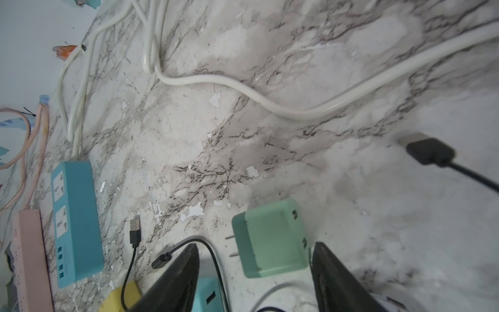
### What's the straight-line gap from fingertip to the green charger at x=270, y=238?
1.8 centimeters.

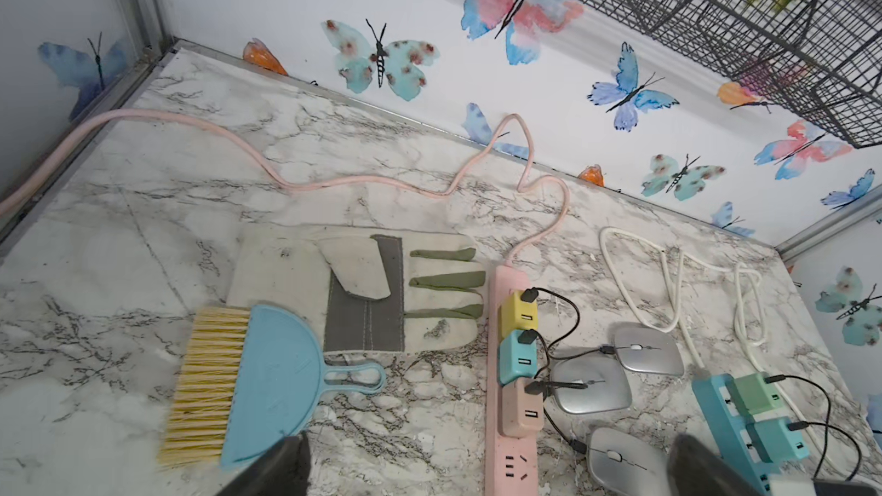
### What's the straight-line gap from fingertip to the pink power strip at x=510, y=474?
27.7 centimeters.

